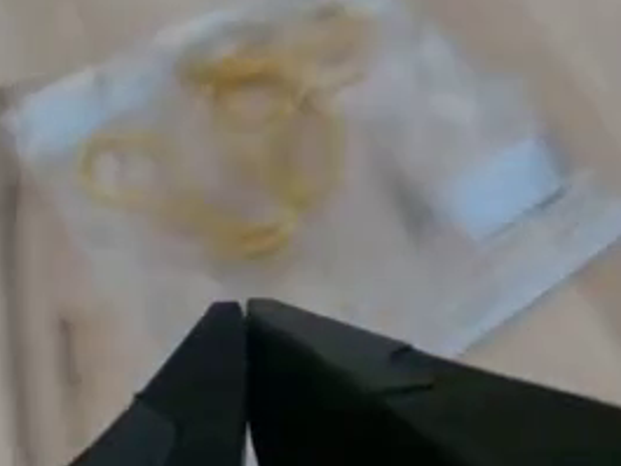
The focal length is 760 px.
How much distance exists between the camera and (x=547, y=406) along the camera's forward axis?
6.6cm

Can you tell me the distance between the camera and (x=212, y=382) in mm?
78

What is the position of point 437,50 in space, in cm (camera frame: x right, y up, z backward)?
(4.7, 7.1, -30.4)

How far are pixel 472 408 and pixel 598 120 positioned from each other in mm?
249

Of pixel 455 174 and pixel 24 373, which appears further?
pixel 455 174

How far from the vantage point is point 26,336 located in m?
0.219

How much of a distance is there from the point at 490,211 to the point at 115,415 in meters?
0.138

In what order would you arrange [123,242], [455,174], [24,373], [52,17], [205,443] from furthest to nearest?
[52,17], [455,174], [123,242], [24,373], [205,443]

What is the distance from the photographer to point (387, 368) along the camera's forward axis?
0.255 feet

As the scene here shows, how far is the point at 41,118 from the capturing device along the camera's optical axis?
0.868 ft

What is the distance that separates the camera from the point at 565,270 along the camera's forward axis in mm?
255

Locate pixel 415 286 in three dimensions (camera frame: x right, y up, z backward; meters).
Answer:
(0.031, -0.016, -0.245)

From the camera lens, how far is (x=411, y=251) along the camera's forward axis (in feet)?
0.825

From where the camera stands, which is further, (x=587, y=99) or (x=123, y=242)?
(x=587, y=99)

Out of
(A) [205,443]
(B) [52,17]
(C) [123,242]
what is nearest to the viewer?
(A) [205,443]

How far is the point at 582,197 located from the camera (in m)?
0.271

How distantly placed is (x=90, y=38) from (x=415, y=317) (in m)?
0.164

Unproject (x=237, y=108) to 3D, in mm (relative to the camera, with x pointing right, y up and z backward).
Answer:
(-27, 46, -277)

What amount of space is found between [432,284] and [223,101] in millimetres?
99

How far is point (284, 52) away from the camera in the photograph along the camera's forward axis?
295 mm

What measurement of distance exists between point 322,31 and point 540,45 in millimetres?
84

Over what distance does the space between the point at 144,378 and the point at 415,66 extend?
15.9cm

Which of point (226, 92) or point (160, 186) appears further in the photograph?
point (226, 92)
